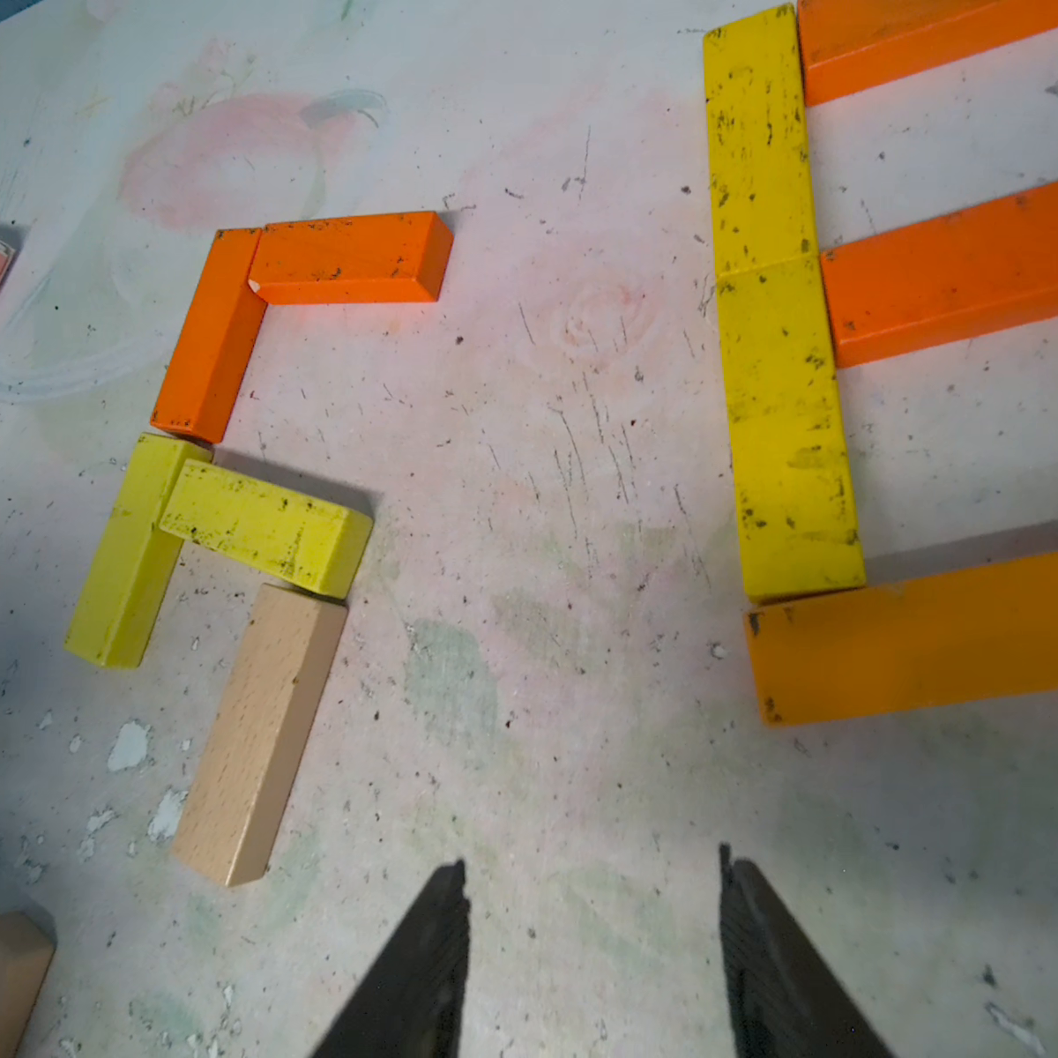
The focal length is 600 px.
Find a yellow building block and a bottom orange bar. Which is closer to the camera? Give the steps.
Yellow building block: at (802, 556), depth ≈ 15.3 cm
Bottom orange bar: at (1049, 622), depth ≈ 13.3 cm
Comparison: 13.3 < 15.3
Closer to the camera: bottom orange bar
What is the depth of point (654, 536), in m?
0.183
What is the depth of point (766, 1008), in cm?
7.1
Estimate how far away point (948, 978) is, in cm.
13.5
